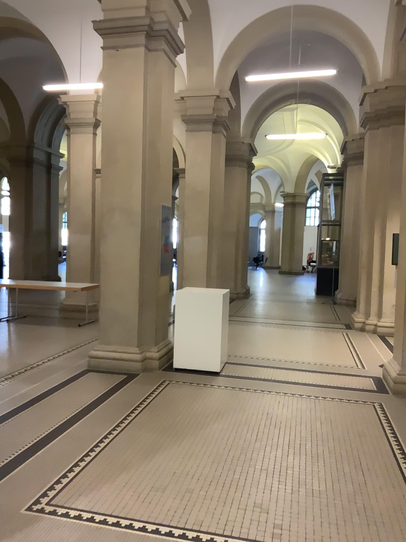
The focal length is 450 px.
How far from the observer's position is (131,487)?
291 cm

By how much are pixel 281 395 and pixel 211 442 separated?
54.7 inches

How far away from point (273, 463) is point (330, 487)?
44 centimetres

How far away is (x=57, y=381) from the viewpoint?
4.96 metres

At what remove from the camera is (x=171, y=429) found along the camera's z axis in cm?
383

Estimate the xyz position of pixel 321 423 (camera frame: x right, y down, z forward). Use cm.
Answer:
(106, 141, 405)

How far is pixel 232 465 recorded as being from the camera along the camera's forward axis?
3.22m

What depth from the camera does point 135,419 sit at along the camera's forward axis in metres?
4.03

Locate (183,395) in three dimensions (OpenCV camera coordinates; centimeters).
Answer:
(-19, 135, 469)

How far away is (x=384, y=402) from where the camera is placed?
182 inches

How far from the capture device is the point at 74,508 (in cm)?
266

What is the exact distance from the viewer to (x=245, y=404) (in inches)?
176

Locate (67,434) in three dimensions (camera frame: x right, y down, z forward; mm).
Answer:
(-1084, 1360, 3652)

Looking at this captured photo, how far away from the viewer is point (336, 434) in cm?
382
